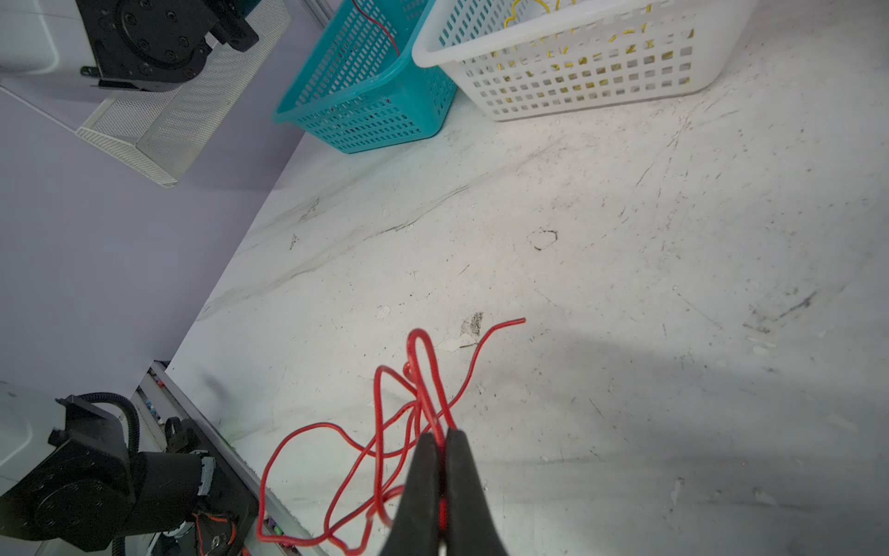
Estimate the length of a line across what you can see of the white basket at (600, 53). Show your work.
Physical span ≈ 23.0 cm
Edge pixels: (414, 60), (725, 60)
Span in the image = 725 - 414 = 311 px
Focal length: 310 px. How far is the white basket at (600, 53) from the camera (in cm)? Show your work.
Distance from the camera = focal length * physical span / span in the image = 310 * 23.0 / 311 = 22.9 cm
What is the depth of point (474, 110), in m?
0.380
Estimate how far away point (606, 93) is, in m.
0.264
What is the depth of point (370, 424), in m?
0.263
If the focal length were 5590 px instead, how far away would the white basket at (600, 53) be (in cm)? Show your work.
Distance from the camera = focal length * physical span / span in the image = 5590 * 23.0 / 311 = 413.4 cm
